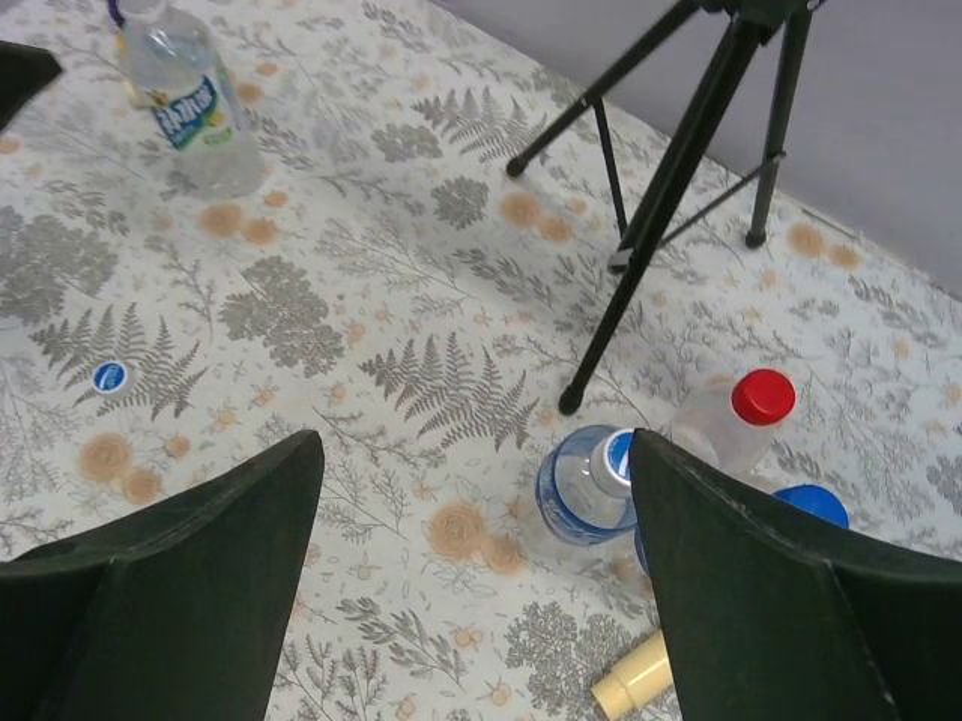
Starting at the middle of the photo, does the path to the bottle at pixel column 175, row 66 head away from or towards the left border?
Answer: Towards.
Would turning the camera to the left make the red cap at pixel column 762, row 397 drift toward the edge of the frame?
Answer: Yes.
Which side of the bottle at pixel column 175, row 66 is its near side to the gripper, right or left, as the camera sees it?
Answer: Right.
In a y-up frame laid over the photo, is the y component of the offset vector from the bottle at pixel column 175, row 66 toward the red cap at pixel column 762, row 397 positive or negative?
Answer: Negative.
